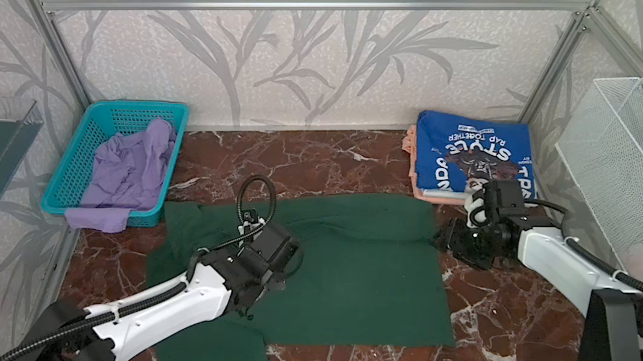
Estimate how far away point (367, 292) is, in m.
0.950
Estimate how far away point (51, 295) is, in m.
0.949
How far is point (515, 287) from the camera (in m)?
0.939
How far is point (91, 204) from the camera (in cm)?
106.3
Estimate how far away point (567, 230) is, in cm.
108.4
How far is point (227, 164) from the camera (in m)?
1.170
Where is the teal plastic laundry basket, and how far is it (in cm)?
(69, 188), 103.9 cm
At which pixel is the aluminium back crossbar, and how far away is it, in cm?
(546, 1), 96.9 cm
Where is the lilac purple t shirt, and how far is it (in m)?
(129, 172), 1.122 m
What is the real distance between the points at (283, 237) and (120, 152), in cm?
67.5
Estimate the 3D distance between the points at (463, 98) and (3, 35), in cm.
110.5
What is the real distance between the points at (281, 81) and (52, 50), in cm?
55.1
